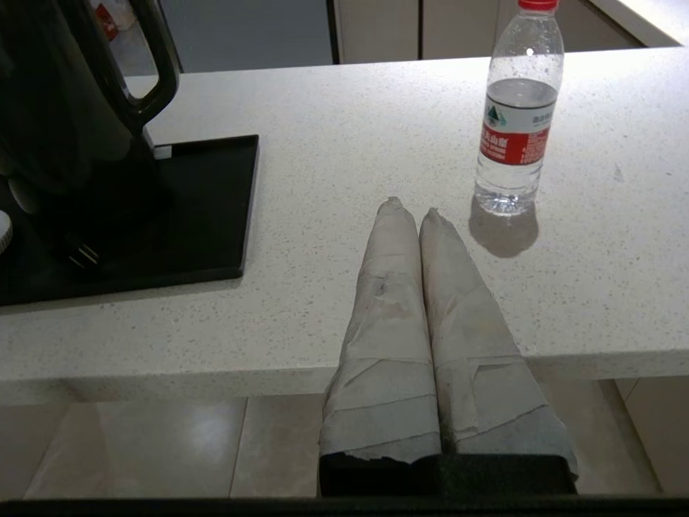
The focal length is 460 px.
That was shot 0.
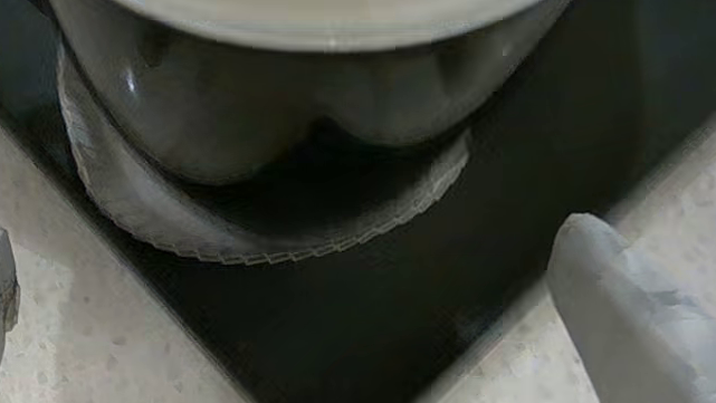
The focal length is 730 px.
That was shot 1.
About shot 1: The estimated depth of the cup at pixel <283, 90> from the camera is 9.7 centimeters.
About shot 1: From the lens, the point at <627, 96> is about 20.9 centimeters away.
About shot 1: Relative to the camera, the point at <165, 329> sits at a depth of 16.9 centimeters.
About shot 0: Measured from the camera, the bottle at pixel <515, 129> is 38.9 centimeters away.
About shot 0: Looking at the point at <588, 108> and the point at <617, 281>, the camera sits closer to the point at <617, 281>.
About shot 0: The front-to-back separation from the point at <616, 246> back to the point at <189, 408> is 80.3 centimeters.
